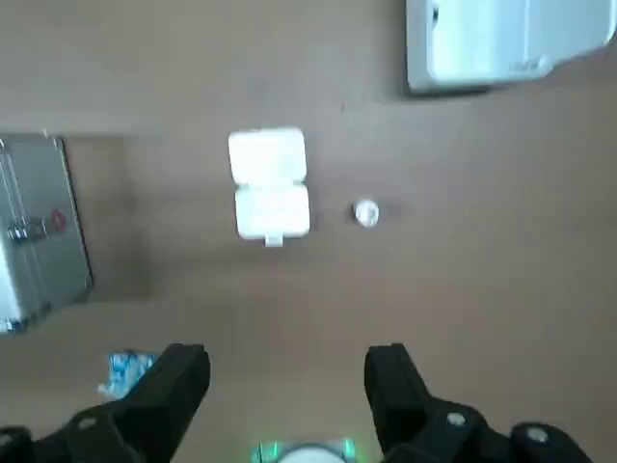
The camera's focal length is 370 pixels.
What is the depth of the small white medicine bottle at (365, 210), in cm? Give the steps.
Real size: about 4.1 cm
Edge pixels: (365, 199), (365, 227)
Apparent size = 227 - 199 = 28 px
Distance = focal length * real size / apparent size = 370 * 4.1 / 28 = 54.2 cm
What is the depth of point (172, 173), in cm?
57.0
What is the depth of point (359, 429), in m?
0.681
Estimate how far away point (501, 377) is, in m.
0.654
